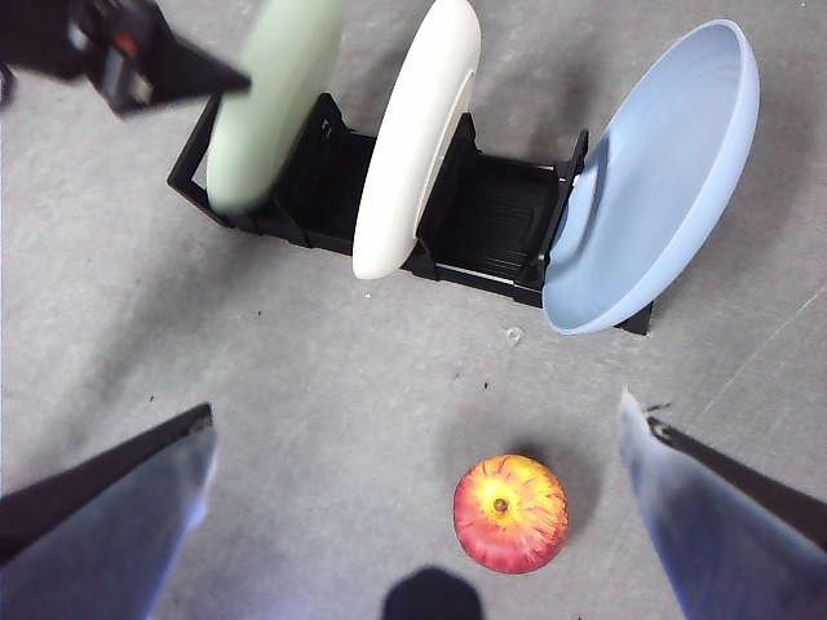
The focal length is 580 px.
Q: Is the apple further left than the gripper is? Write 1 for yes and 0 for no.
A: 0
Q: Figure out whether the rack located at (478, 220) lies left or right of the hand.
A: Right.
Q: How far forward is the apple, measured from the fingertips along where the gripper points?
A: 16.5 centimeters.
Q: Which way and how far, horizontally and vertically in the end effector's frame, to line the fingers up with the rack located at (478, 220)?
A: 4.7 centimeters right, 3.4 centimeters down.
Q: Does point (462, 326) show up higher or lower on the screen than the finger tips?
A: Higher.
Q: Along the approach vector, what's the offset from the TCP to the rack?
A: 36.3 centimeters.
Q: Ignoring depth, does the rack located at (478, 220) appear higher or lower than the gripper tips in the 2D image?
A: Higher.
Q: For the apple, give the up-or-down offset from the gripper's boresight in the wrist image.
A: 16.8 centimeters down.
